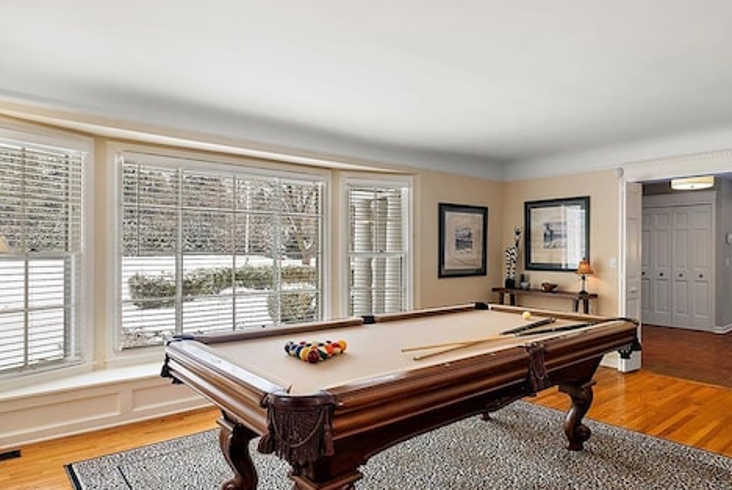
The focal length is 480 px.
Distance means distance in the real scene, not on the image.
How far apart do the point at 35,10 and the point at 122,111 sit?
4.34 feet

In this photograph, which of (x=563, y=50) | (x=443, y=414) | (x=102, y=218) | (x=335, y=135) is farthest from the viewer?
(x=335, y=135)

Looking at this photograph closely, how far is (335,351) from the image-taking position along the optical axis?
2283 mm

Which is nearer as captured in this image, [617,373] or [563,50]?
[563,50]

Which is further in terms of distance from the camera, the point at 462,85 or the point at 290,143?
the point at 290,143

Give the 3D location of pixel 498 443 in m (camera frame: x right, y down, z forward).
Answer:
(0.89, 1.33, 3.08)

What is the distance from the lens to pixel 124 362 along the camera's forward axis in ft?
13.3

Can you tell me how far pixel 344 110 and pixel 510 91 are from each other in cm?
133

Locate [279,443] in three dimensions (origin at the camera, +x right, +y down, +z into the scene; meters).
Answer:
(-0.27, 0.63, 1.52)

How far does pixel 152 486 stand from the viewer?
268cm

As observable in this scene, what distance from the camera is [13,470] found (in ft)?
9.85

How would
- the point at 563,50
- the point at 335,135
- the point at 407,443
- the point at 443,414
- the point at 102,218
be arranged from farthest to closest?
1. the point at 335,135
2. the point at 102,218
3. the point at 407,443
4. the point at 563,50
5. the point at 443,414

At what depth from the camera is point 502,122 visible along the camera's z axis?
13.9ft

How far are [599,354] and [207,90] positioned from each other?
10.2 ft

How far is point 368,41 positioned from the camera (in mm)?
2655

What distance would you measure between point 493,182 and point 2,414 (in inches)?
210

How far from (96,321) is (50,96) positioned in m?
1.68

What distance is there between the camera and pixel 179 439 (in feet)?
11.1

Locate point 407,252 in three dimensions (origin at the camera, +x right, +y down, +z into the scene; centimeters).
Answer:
(50, 10, 551)

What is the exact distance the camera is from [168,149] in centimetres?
426

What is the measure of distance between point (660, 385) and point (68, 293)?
5.18m

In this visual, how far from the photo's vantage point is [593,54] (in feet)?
8.81

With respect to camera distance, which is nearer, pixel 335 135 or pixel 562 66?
pixel 562 66
